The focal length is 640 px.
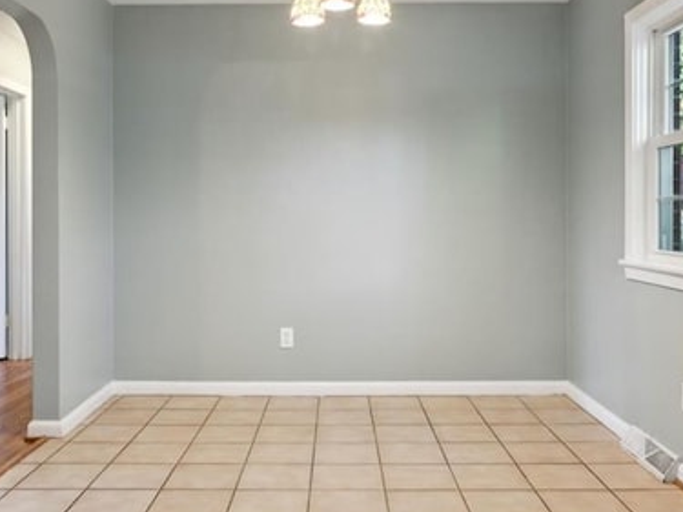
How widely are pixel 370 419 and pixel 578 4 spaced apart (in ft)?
8.92

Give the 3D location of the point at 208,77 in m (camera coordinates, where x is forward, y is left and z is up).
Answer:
(3.96, 0.83, 1.12)

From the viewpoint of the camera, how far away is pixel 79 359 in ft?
11.8

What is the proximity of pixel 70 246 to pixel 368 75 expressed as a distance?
201 cm

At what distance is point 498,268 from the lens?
13.2 ft

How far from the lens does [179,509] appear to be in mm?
2521

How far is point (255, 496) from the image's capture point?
8.61ft

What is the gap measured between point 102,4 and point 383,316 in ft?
8.41

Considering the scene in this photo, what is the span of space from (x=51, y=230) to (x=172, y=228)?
2.82 ft

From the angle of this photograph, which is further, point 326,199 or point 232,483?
point 326,199

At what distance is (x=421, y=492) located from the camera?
8.71ft

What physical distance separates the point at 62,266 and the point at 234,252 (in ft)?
3.42

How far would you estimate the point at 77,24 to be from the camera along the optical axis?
3.45 metres

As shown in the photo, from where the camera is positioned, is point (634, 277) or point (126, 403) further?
point (126, 403)

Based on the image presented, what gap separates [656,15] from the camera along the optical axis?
2.80m

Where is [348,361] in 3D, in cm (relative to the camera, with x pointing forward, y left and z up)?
(407, -5, -66)

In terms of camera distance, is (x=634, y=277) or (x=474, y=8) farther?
(x=474, y=8)

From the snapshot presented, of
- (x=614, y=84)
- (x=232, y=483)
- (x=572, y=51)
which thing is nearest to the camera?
(x=232, y=483)

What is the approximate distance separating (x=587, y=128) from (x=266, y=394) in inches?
98.9

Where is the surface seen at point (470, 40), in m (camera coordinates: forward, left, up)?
(3.94, -0.81, 1.35)

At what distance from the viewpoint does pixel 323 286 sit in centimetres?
404

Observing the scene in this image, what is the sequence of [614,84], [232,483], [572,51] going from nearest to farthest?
1. [232,483]
2. [614,84]
3. [572,51]

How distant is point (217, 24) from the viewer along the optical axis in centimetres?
394
